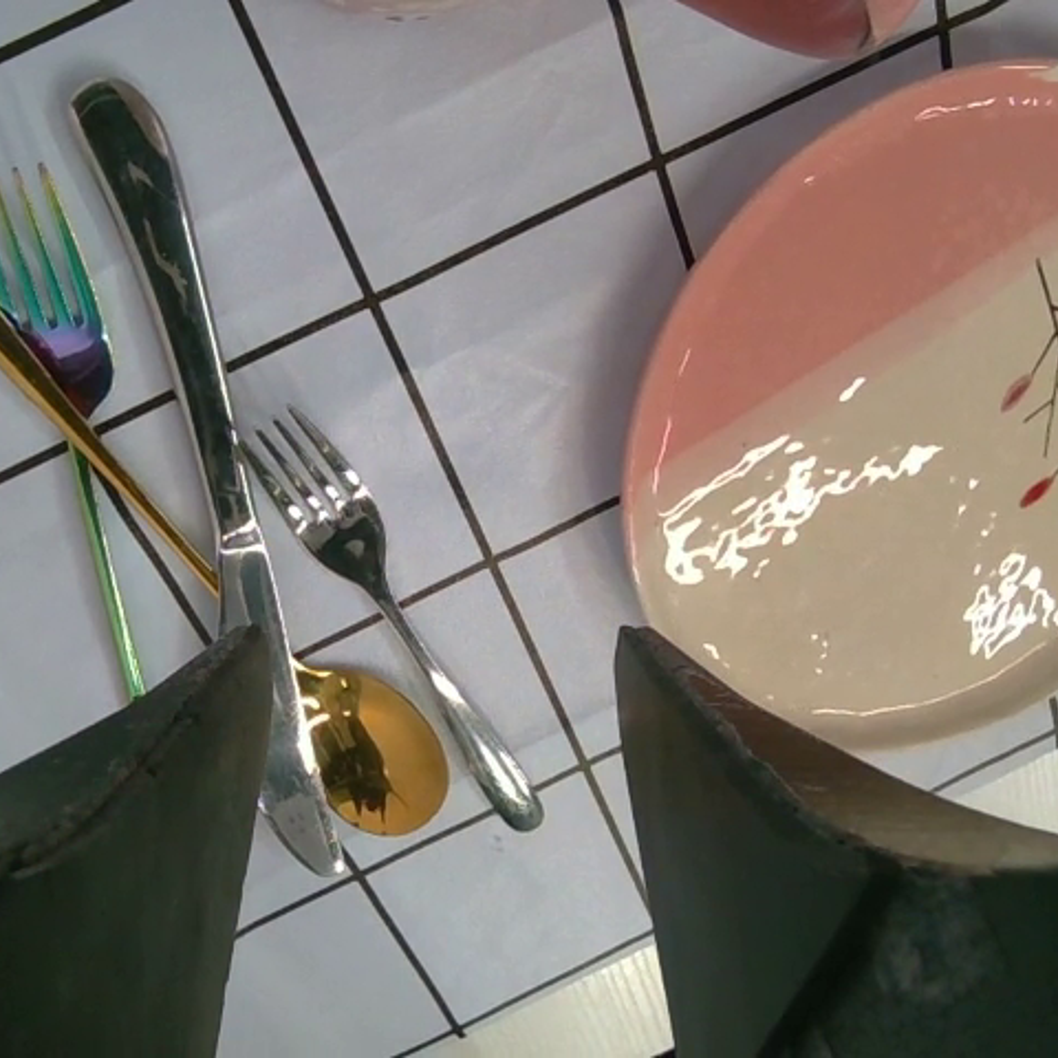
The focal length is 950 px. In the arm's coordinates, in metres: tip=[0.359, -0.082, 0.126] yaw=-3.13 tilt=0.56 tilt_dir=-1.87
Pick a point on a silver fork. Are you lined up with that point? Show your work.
Silver fork: at (333, 516)
Where the gripper would land: (367, 454)
Offset right in the picture ≈ -0.010 m
Offset up in the picture ≈ -0.017 m
Picture right, in the arm's axes = (cos(yaw), sin(yaw)) = (cos(-3.13), sin(-3.13)) = (-1.000, -0.012)
Picture up, in the arm's axes = (-sin(yaw), cos(yaw)) = (0.012, -1.000)
Move = offset right × picture right + offset up × picture up = -0.010 × (-1.000, -0.012) + (-0.017) × (0.012, -1.000) = (0.010, 0.017) m
Target = tip + move = (0.359, -0.082) + (0.010, 0.017) = (0.369, -0.065) m
Distance to move = √(0.010² + 0.017²) = 0.01972 m
Lined up (within 0.02 m)? 0.01972 < 0.02, so yes
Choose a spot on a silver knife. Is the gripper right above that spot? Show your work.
Silver knife: at (113, 115)
Where the gripper would land: (367, 454)
Offset right in the picture ≈ -0.055 m
Offset up in the picture ≈ 0.084 m
Picture right, in the arm's axes = (cos(yaw), sin(yaw)) = (cos(-3.13), sin(-3.13)) = (-1.000, -0.012)
Picture up, in the arm's axes = (-sin(yaw), cos(yaw)) = (0.012, -1.000)
Move = offset right × picture right + offset up × picture up = -0.055 × (-1.000, -0.012) + 0.084 × (0.012, -1.000) = (0.056, -0.083) m
Target = tip + move = (0.359, -0.082) + (0.056, -0.083) = (0.415, -0.165) m
Distance to move = √(0.056² + (-0.083)²) = 0.100 m
Lined up (within 0.02 m)? 0.100 ≥ 0.02, so no
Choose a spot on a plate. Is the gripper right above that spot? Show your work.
Plate: at (951, 397)
Where the gripper would land: (367, 454)
Offset right in the picture ≈ 0.172 m
Offset up in the picture ≈ 0.008 m
Picture right, in the arm's axes = (cos(yaw), sin(yaw)) = (cos(-3.13), sin(-3.13)) = (-1.000, -0.012)
Picture up, in the arm's axes = (-sin(yaw), cos(yaw)) = (0.012, -1.000)
Move = offset right × picture right + offset up × picture up = 0.172 × (-1.000, -0.012) + 0.008 × (0.012, -1.000) = (-0.172, -0.010) m
Target = tip + move = (0.359, -0.082) + (-0.172, -0.010) = (0.187, -0.092) m
Distance to move = √((-0.172)² + (-0.010)²) = 0.172 m
Lined up (within 0.02 m)? 0.172 ≥ 0.02, so no
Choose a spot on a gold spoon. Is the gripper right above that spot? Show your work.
Gold spoon: at (373, 737)
Where the gripper would land: (367, 454)
Offset right in the picture ≈ -0.002 m
Offset up in the picture ≈ -0.089 m
Picture right, in the arm's axes = (cos(yaw), sin(yaw)) = (cos(-3.13), sin(-3.13)) = (-1.000, -0.012)
Picture up, in the arm's axes = (-sin(yaw), cos(yaw)) = (0.012, -1.000)
Move = offset right × picture right + offset up × picture up = -0.002 × (-1.000, -0.012) + (-0.089) × (0.012, -1.000) = (0.001, 0.089) m
Target = tip + move = (0.359, -0.082) + (0.001, 0.089) = (0.360, 0.007) m
Distance to move = √(0.001² + 0.089²) = 0.089 m
Lined up (within 0.02 m)? 0.089 ≥ 0.02, so no
